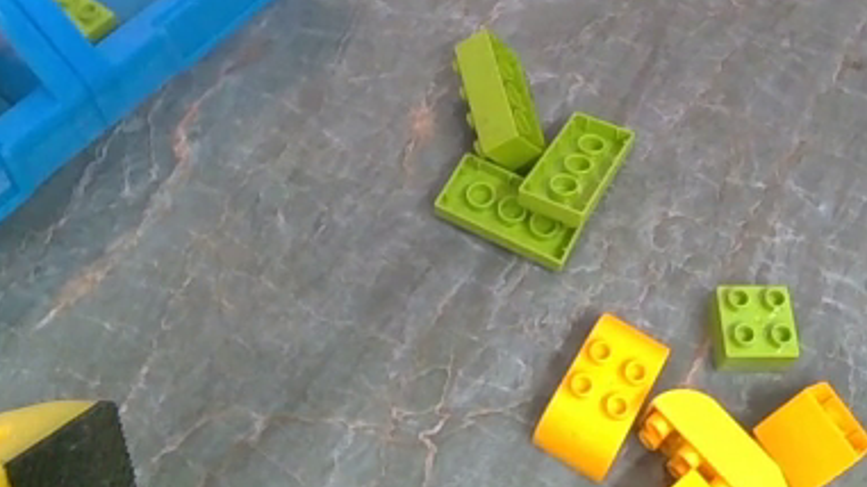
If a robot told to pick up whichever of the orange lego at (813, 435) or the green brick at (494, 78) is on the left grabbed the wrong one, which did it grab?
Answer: The orange lego
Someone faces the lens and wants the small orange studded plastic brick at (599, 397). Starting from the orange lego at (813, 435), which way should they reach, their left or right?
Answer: Right
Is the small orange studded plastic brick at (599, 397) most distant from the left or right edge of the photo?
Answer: Left
